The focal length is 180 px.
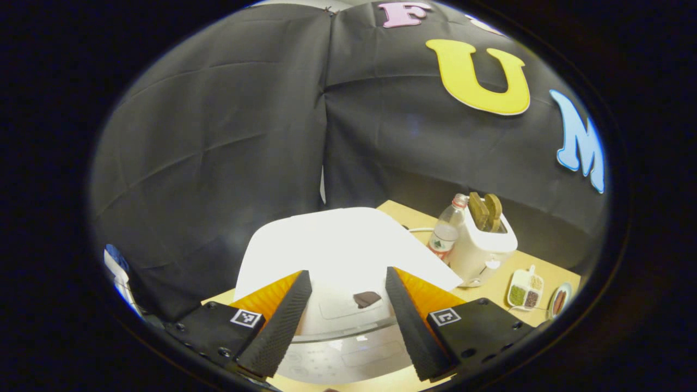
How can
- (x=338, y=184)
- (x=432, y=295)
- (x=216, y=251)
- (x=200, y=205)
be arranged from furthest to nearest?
(x=338, y=184) → (x=216, y=251) → (x=200, y=205) → (x=432, y=295)

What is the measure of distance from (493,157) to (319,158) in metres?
0.595

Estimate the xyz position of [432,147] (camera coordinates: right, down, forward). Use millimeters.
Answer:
(257, -182, 462)

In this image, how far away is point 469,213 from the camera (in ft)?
1.081

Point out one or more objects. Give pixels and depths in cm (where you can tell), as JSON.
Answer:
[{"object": "light wooden desk", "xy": [544, 267]}, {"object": "white rice cooker", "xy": [338, 261]}, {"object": "clear plastic bottle", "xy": [446, 231]}, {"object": "white toaster", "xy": [481, 245], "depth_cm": 25.0}]

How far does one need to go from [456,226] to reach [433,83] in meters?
0.456

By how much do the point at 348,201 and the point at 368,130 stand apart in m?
0.375

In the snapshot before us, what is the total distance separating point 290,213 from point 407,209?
0.447 metres

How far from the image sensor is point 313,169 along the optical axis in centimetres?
64.3

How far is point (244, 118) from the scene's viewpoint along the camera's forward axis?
42.3cm

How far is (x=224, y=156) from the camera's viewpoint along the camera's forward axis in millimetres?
432

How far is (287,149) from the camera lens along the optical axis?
556mm

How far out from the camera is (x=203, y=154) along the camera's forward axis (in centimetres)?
38.2

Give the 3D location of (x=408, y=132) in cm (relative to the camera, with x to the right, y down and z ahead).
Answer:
(19.2, -24.4, 48.9)

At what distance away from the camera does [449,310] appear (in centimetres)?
6.4

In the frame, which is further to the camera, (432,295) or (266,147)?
(266,147)

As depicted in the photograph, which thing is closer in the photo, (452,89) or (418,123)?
(452,89)

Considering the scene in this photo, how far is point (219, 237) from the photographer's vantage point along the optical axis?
0.496 meters
